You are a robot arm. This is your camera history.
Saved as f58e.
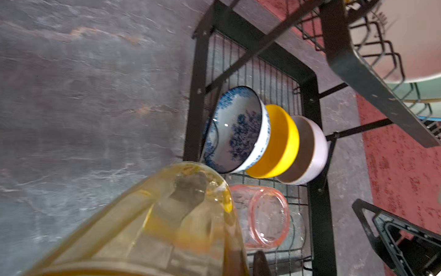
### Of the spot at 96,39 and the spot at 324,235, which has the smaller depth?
The spot at 96,39 is the nearer one.

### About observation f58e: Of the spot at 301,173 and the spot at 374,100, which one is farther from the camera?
The spot at 301,173 is further.

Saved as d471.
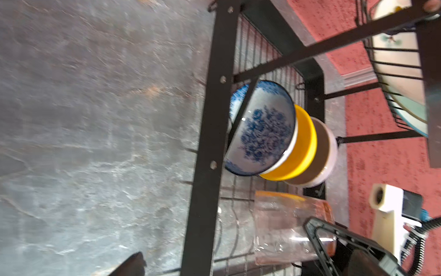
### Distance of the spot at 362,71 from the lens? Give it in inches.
30.3 inches or so.

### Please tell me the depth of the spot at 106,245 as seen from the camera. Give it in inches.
That's 8.1 inches.

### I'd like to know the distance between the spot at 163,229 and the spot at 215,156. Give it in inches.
Approximately 3.9 inches.

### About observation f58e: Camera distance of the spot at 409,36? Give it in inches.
That's 6.6 inches.

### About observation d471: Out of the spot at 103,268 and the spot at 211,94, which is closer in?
That would be the spot at 103,268.

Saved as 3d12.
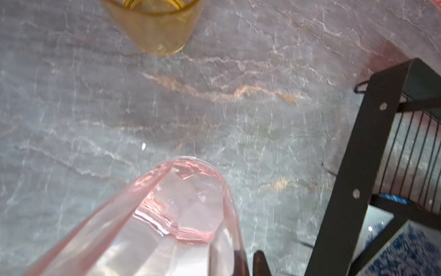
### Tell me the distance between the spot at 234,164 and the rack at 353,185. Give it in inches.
roughly 5.1 inches

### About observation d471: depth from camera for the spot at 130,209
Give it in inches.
I'd say 8.8 inches.

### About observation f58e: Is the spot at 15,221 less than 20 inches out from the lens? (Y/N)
Y

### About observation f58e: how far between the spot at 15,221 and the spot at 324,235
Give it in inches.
The distance is about 16.4 inches.

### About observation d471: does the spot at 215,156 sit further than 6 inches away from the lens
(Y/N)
Y

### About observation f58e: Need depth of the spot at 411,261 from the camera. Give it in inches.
I'd say 7.8 inches.

